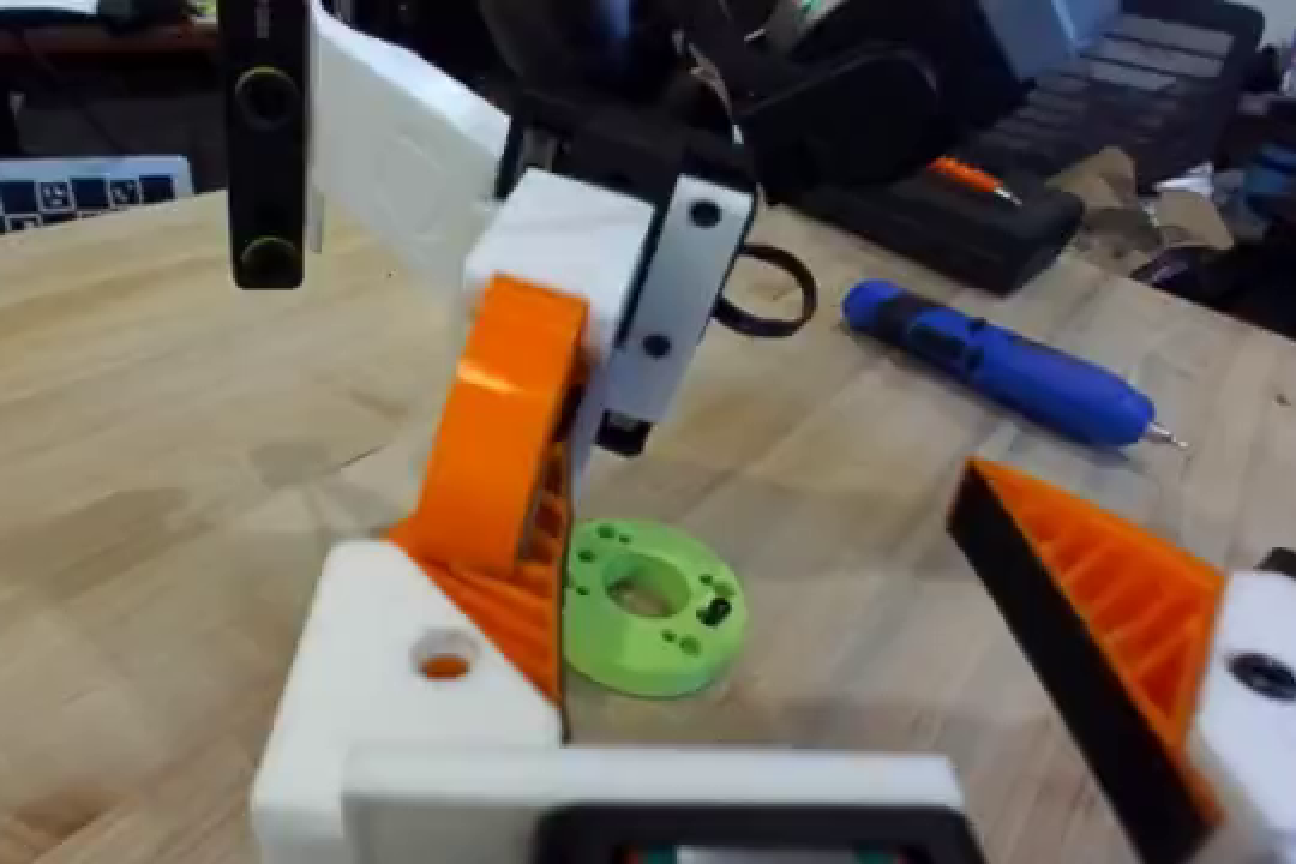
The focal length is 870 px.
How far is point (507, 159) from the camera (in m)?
0.220
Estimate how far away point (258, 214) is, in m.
0.303
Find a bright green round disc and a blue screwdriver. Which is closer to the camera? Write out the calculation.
Bright green round disc: pixel (654, 610), depth ~ 38.1 cm
Blue screwdriver: pixel (1023, 373), depth ~ 56.4 cm
Depths: 38.1 < 56.4
Closer to the camera: bright green round disc
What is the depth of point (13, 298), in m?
0.503
